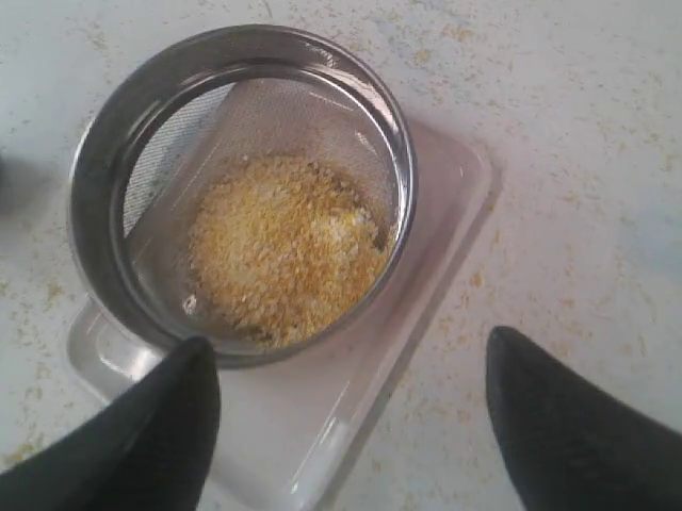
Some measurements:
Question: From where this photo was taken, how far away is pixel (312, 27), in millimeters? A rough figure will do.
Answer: 385 millimeters from the camera.

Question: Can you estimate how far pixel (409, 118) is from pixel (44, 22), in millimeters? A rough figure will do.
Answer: Roughly 304 millimeters in a straight line.

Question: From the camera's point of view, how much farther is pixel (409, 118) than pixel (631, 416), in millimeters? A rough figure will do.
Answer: My estimate is 277 millimeters.

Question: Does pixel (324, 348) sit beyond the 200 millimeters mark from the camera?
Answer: Yes.

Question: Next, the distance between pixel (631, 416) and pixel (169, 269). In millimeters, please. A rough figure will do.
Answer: 304 millimeters

